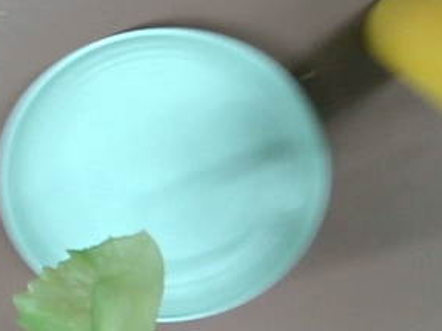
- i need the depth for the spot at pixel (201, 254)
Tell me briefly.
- Around 40.7 cm.
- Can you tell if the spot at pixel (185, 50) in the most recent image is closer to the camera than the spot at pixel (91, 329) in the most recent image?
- no
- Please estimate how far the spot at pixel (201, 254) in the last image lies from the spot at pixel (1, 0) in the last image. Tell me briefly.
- Looks like 20.5 cm.
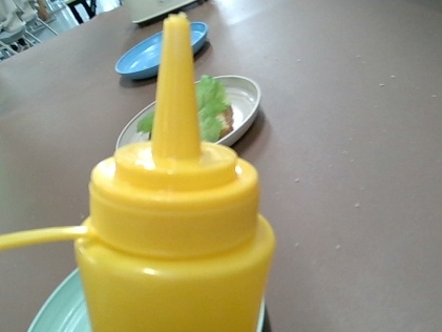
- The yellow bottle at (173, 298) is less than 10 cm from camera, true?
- yes
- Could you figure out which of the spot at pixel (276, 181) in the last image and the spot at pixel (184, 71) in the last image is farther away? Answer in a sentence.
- The spot at pixel (276, 181) in the last image is farther.
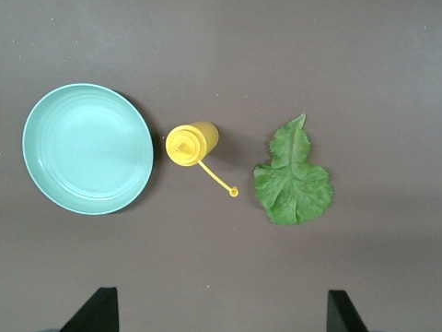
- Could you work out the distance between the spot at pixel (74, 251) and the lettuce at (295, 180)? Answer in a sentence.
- I'd say 38.4 cm.
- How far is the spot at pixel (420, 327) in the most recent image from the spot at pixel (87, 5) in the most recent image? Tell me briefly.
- Somewhere around 73.4 cm.
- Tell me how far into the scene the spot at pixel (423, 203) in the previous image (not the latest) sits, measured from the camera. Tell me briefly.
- Approximately 31.5 cm.
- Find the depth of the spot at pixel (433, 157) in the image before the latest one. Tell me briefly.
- Estimated at 35.1 cm.
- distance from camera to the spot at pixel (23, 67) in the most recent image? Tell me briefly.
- Roughly 56.4 cm.
